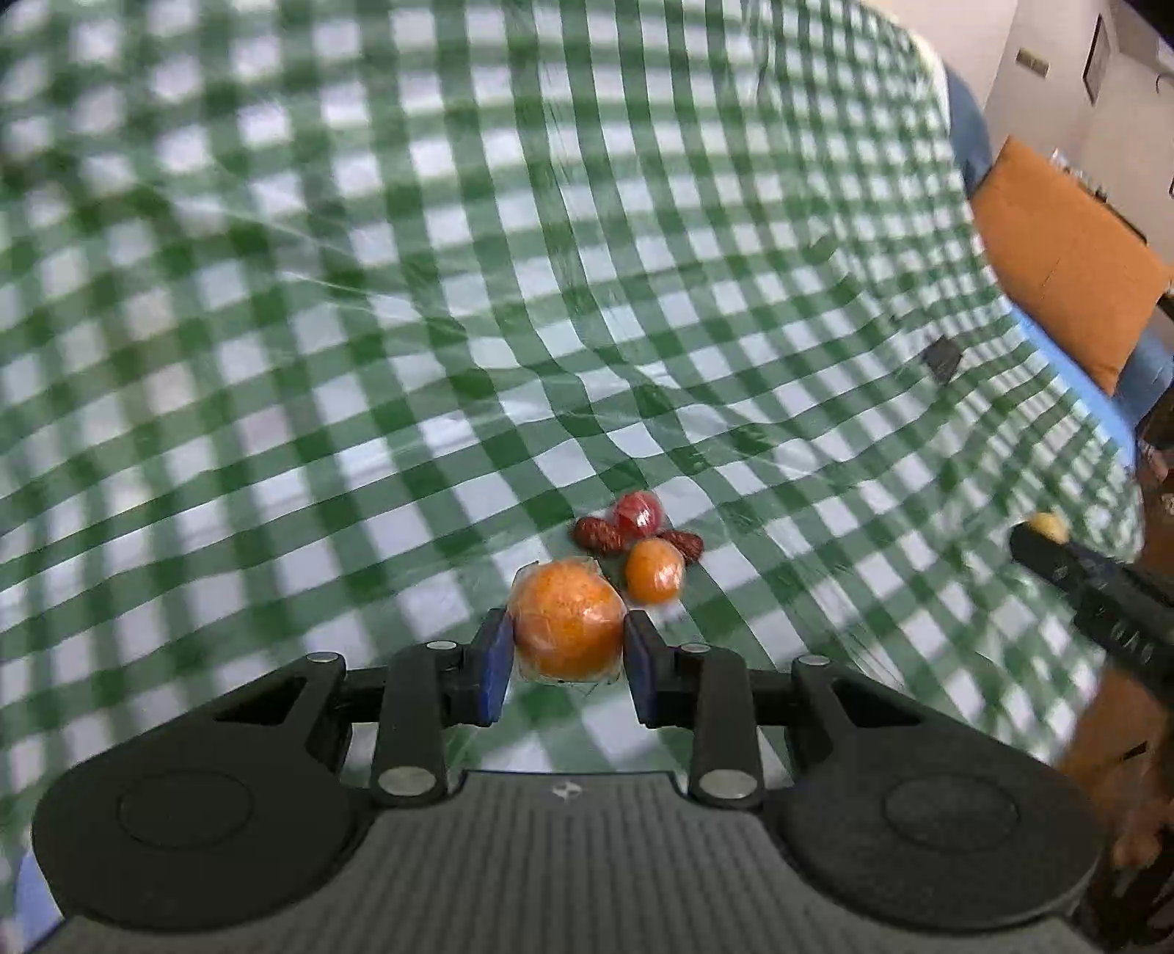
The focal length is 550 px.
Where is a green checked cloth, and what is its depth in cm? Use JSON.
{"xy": [360, 293], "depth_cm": 37.0}
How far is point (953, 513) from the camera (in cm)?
40.7
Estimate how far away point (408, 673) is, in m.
0.088
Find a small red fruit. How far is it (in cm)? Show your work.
Position in the image: (637, 511)
Opposite edges: (614, 521), (662, 509)
Apparent size = √((662 − 614)² + (521 − 509)²) = 49 px
Actual size ≈ 3.3 cm
Distance = focal length × actual size / apparent size = 550 × 3.3 / 49 = 37.0 cm
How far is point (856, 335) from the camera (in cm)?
51.9
